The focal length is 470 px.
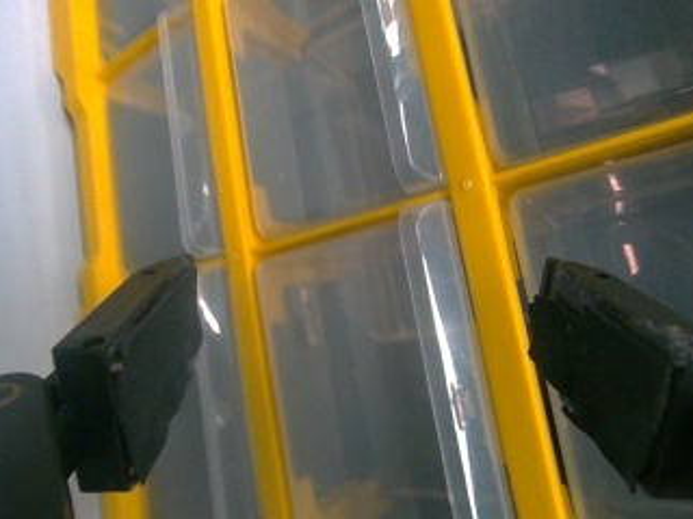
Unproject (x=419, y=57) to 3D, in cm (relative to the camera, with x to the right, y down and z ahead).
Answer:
(2.3, -6.4, 15.1)

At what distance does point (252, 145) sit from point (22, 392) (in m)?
0.147

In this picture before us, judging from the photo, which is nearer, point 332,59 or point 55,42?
point 332,59

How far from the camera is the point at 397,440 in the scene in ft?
0.508

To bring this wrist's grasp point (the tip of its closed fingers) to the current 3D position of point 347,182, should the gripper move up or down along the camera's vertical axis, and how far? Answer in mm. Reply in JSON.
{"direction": "up", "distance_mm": 34}

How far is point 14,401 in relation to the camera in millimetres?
59

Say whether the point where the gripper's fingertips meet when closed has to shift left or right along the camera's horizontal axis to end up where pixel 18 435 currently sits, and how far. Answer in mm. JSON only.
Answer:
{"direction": "left", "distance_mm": 41}

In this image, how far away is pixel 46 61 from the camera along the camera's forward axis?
0.824ft

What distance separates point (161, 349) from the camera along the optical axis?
77mm

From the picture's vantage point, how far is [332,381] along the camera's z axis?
16.8 cm

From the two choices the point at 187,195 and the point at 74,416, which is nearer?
the point at 74,416

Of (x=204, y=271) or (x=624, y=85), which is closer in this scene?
(x=624, y=85)

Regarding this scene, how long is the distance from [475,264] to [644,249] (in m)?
0.042

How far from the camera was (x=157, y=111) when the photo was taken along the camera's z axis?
224mm

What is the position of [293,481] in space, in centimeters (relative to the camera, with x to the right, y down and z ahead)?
(-2.0, 8.3, 17.5)

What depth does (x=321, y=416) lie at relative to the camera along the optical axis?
6.71 inches

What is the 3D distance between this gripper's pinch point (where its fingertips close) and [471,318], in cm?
4.5

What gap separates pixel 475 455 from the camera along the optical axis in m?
0.135

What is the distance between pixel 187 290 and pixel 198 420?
13.5cm

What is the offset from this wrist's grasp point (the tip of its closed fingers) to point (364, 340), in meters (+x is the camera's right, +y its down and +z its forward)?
(0.004, 0.021, 0.050)

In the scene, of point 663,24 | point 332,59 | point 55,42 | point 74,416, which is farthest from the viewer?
point 55,42

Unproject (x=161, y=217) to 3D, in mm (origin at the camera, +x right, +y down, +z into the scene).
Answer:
(-89, -20, 221)

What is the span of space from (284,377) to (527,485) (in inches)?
3.50

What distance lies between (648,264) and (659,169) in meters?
0.024

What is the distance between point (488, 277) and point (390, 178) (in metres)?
0.046

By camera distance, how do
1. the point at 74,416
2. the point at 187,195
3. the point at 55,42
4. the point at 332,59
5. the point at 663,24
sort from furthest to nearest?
the point at 55,42, the point at 187,195, the point at 332,59, the point at 663,24, the point at 74,416

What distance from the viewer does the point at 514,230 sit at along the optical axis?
0.141 metres
